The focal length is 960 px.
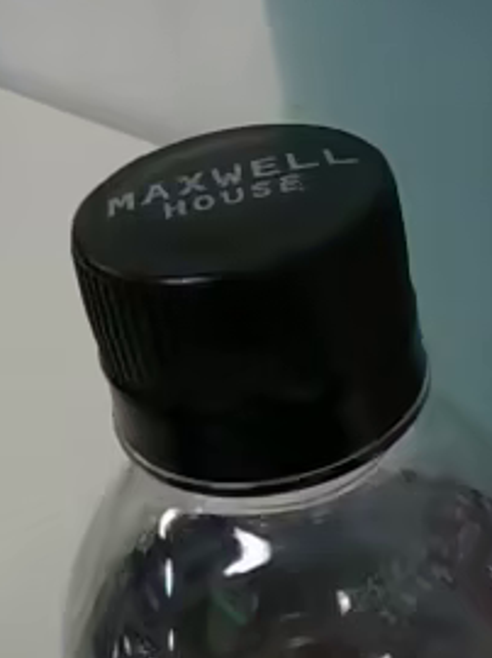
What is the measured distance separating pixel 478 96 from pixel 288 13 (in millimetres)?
45

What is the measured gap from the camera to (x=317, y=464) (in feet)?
0.284

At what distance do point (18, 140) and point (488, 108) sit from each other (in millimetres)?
520

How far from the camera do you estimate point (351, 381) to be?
84mm

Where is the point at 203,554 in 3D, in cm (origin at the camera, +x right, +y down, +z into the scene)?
(-0.4, 2.2, 9.3)

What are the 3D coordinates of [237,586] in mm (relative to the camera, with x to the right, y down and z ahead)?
(-1, 25, 92)

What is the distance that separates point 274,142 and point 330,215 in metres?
0.016

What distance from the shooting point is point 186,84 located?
548 mm

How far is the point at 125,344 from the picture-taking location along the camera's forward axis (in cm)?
8.4

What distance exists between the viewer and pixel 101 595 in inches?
4.12

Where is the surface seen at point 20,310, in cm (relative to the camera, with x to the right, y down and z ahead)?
(-10.5, -0.7, 45.7)

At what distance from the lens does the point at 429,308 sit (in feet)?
0.614

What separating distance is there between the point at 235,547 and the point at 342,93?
0.109m

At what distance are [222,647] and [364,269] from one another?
40 mm

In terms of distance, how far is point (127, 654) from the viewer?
0.098 meters

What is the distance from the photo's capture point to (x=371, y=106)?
0.569 feet

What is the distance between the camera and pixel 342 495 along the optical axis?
0.090m
